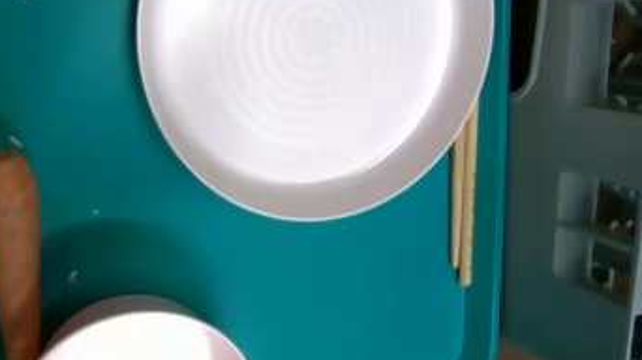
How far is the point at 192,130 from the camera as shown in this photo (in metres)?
0.304

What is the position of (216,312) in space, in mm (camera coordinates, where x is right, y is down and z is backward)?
(-59, 75, -338)

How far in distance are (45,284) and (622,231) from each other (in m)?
0.288

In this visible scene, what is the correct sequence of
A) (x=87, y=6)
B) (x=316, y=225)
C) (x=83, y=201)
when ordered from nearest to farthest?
(x=87, y=6), (x=83, y=201), (x=316, y=225)

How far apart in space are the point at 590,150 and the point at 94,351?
10.61 inches

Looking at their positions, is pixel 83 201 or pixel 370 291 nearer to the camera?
pixel 83 201

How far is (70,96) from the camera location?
10.97 inches

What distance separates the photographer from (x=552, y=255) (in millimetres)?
360

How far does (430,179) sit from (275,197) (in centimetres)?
9.8

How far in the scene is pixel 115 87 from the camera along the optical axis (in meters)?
0.286

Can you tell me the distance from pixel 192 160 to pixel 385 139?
0.368ft

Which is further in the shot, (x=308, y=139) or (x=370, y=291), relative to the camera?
(x=370, y=291)

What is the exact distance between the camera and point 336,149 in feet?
1.116

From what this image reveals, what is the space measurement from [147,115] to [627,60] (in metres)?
0.228

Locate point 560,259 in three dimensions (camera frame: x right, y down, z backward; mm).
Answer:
(129, 44, -357)

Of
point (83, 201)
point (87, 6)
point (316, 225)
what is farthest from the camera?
point (316, 225)

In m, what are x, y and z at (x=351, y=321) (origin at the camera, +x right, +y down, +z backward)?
(0.017, 0.086, -0.375)

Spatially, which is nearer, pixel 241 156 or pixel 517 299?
pixel 241 156

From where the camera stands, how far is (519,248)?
1.254 feet

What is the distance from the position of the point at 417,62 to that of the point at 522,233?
11.9cm

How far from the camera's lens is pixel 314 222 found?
1.091ft

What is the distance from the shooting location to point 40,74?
27.1 cm

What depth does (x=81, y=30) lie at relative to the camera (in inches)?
10.77
